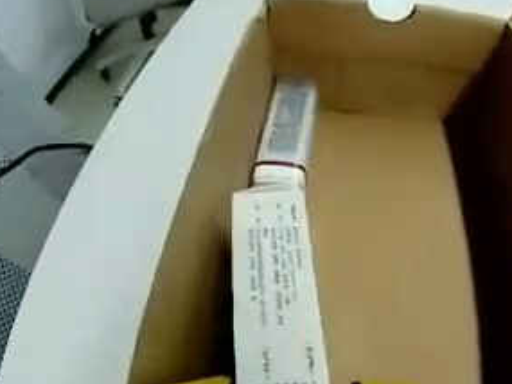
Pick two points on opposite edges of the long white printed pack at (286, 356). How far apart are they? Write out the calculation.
Actual size: about 2.6 cm
Edge pixels: (235, 363), (325, 351)
Apparent size = sqrt((325 - 235)^2 + (363 - 351)^2) = 91 px
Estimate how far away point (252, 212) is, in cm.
13.4
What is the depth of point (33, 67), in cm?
138.9
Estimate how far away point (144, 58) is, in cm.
150.2
